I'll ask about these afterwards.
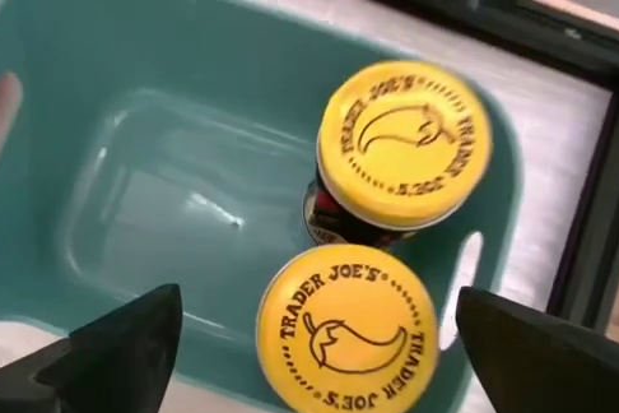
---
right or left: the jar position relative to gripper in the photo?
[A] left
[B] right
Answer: B
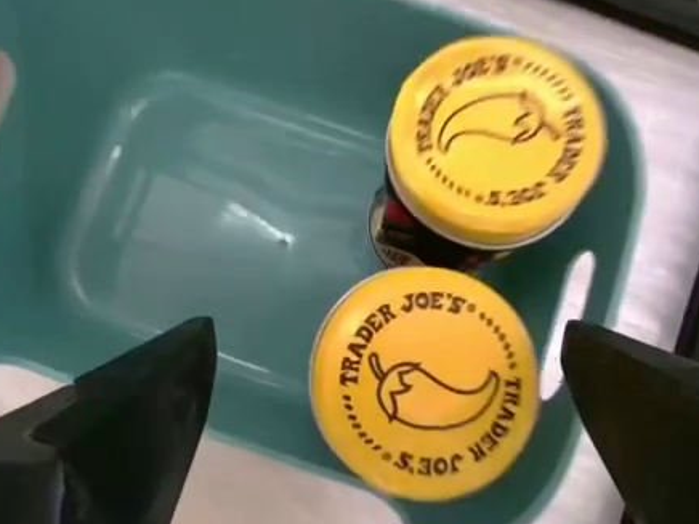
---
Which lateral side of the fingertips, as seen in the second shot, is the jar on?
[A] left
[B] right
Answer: B
